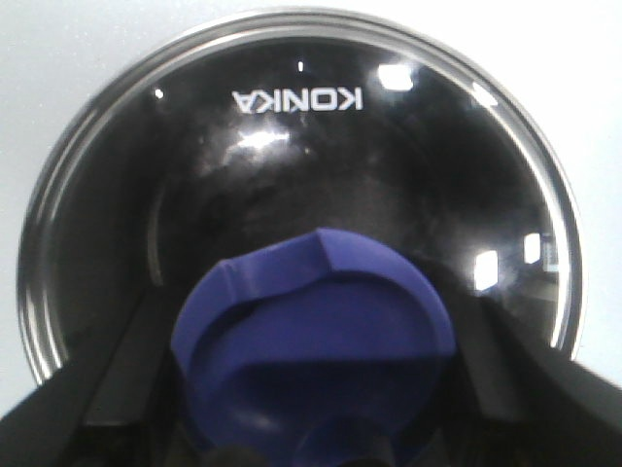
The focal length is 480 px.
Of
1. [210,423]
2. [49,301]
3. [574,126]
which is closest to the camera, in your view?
[210,423]

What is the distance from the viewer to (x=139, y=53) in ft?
0.740

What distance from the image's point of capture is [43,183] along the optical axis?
14.4 cm

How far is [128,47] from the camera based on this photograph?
22.5cm

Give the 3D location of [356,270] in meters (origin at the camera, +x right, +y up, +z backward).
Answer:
(0.008, -0.010, -0.083)

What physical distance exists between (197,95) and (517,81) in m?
0.160

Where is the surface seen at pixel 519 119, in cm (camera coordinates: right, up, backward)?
(6.4, 2.8, -14.7)

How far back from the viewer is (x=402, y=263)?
88mm

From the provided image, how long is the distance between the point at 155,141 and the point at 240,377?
92 mm

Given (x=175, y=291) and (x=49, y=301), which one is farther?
(x=49, y=301)

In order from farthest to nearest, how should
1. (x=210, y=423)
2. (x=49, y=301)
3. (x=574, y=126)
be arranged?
(x=574, y=126) > (x=49, y=301) > (x=210, y=423)

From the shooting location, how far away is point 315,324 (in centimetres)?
8.5

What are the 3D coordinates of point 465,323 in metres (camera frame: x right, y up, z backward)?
(0.031, -0.022, -0.095)

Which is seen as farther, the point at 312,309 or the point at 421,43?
the point at 421,43

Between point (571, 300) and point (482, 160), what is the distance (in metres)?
0.053

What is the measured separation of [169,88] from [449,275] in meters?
0.106

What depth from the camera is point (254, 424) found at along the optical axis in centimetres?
8.5

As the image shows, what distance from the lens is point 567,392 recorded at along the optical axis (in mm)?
71

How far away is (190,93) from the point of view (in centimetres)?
14.9

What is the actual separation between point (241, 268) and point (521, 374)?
0.168 ft

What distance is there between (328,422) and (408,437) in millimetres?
15

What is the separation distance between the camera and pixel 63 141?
0.477ft

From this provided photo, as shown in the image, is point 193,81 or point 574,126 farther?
point 574,126
